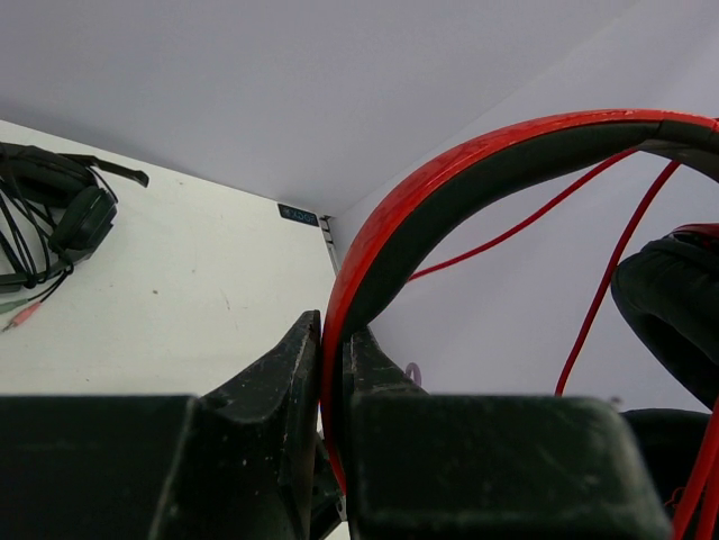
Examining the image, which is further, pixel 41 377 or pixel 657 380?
pixel 657 380

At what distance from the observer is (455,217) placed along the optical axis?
0.371ft

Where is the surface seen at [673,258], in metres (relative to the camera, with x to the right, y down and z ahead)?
(0.097, -0.005, 0.132)

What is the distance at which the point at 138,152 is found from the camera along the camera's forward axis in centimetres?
65.5

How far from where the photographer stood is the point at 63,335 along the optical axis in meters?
0.476

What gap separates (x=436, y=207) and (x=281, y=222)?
0.757 m

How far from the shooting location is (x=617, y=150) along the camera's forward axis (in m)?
0.113

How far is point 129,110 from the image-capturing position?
586 mm

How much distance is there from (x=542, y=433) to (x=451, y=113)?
0.822 m

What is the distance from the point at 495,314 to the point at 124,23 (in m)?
0.669

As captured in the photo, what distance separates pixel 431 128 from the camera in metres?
0.808

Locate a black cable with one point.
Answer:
(39, 231)

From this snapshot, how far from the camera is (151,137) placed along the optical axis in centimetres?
63.7

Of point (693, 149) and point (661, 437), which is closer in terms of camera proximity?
point (693, 149)

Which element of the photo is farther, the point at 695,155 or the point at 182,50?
the point at 182,50

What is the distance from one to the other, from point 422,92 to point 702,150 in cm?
65.3

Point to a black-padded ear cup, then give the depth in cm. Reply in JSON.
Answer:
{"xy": [674, 304], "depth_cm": 13.0}

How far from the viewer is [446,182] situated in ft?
0.357

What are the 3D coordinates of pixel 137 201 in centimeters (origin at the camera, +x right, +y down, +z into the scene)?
(-30.4, -10.3, 62.4)
